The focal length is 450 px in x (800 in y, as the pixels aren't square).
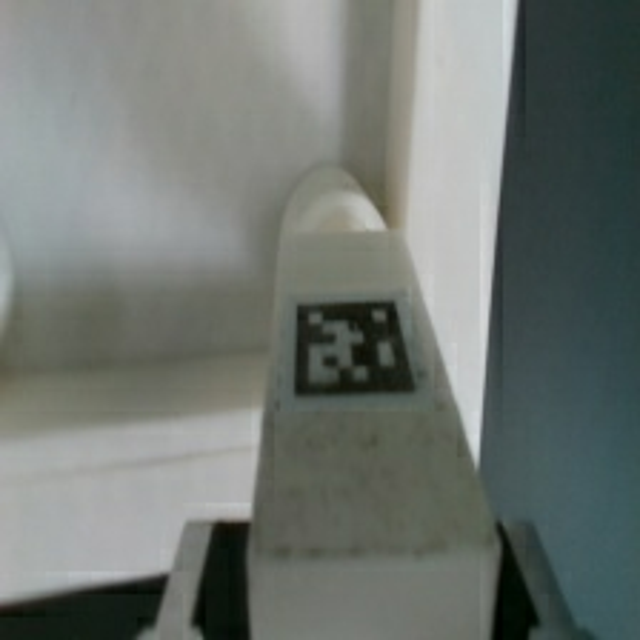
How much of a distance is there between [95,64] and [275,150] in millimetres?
54

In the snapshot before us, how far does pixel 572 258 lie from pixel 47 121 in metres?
0.181

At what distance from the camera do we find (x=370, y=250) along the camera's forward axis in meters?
0.105

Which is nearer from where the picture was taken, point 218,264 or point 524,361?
point 218,264

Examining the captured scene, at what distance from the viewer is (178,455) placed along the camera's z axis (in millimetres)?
130

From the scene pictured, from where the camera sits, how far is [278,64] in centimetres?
14.1

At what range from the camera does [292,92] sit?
0.143 meters

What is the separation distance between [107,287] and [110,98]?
0.033 metres

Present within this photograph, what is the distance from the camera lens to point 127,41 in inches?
5.27

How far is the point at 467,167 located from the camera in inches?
5.03

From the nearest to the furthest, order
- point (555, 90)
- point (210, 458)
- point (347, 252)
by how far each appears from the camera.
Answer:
point (347, 252), point (210, 458), point (555, 90)

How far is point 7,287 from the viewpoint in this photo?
139 millimetres

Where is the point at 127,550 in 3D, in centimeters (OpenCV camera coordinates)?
(-5.8, 3.9, 13.3)

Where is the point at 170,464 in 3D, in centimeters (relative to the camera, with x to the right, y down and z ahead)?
(-4.5, 2.4, 13.0)

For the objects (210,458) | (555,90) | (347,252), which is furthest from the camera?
(555,90)

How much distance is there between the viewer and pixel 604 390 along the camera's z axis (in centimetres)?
18.3

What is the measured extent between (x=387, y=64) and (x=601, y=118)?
8.1cm

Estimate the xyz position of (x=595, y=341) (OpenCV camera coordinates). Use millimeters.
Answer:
(107, 6, 179)

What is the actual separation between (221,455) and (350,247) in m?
0.055

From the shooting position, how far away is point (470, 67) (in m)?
0.123

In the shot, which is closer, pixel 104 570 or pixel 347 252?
pixel 347 252

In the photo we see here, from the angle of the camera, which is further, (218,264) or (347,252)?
(218,264)

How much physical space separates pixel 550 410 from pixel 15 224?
0.632 ft
